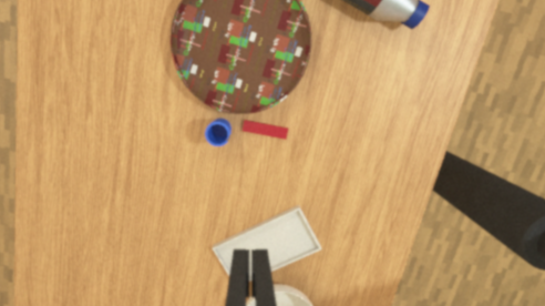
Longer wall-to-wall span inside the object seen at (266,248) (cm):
13.6 cm
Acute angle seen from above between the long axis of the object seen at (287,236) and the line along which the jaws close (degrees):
28 deg
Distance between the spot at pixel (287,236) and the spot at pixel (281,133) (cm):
15.4 cm
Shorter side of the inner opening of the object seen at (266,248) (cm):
6.7 cm
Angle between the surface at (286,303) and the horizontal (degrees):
0 deg
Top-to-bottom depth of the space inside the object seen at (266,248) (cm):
0.8 cm
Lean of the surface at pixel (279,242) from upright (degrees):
90 deg
